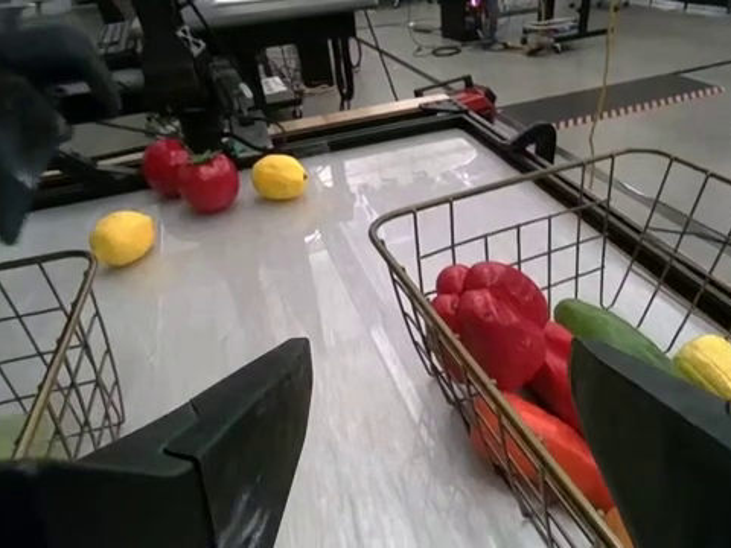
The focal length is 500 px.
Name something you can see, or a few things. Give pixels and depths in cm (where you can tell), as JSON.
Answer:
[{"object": "green cucumber", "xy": [616, 335]}, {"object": "red pepper", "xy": [495, 324], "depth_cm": 27.0}]

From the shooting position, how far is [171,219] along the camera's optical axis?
60.1 cm

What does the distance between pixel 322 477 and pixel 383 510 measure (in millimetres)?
44

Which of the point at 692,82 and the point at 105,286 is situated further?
the point at 692,82

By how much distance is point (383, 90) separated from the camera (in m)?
3.372

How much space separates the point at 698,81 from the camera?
3.255 meters

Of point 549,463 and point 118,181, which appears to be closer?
point 549,463

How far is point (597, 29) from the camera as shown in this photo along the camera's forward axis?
13.998 ft

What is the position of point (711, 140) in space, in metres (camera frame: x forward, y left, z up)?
(2.519, -1.851, 0.713)

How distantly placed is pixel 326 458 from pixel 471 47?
15.604ft

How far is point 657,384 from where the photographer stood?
3.03 inches

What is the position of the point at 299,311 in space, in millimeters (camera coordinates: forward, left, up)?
(434, 57, -33)

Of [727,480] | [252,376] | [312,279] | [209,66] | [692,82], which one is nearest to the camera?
[727,480]

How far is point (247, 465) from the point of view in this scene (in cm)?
7.3

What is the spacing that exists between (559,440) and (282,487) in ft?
0.710

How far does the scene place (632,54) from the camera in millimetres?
3914

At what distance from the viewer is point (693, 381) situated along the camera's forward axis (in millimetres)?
286
